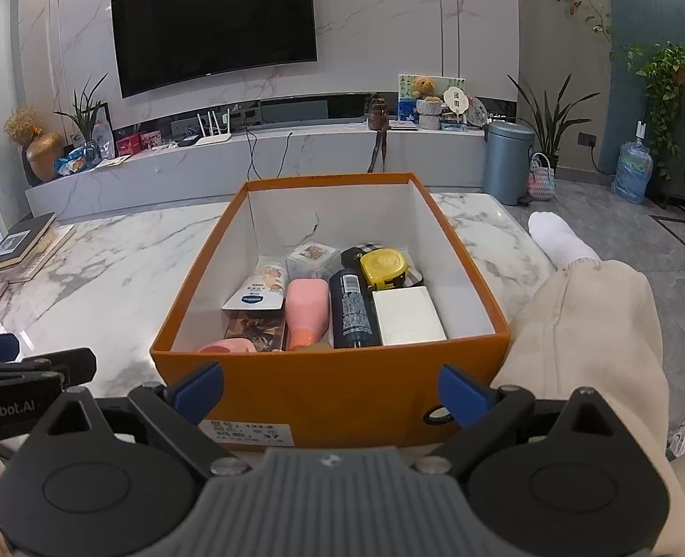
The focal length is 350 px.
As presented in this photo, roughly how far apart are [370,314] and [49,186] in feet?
8.47

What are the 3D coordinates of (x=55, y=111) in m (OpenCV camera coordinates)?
(-2.007, -1.192, 1.605)

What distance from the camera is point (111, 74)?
155.0 cm

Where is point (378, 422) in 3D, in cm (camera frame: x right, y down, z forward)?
(2.4, 9.5, 21.8)

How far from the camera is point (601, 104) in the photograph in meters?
1.67

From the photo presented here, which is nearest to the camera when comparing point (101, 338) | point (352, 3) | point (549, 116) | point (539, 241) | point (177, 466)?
point (177, 466)

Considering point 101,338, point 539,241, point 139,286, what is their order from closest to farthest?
point 101,338, point 139,286, point 539,241

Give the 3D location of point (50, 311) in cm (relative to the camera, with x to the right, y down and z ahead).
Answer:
(-45.3, 4.9, 40.0)

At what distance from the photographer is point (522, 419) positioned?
7.5 cm

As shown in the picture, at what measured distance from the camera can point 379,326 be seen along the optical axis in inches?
12.65

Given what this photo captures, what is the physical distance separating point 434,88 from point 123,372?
1.96m

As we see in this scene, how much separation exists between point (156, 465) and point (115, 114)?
8.096ft

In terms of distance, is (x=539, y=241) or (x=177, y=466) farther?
(x=539, y=241)

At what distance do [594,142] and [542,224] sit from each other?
7.072ft

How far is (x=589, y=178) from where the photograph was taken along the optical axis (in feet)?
6.45

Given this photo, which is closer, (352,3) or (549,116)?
(352,3)

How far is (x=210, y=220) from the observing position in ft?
2.00

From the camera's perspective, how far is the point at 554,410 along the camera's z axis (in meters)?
0.08

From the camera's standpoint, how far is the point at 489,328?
0.21 metres

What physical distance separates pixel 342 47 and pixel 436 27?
546 mm

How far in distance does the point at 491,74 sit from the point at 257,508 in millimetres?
2214

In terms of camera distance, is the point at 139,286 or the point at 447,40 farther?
the point at 447,40

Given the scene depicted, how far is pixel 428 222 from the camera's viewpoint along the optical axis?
0.37 m
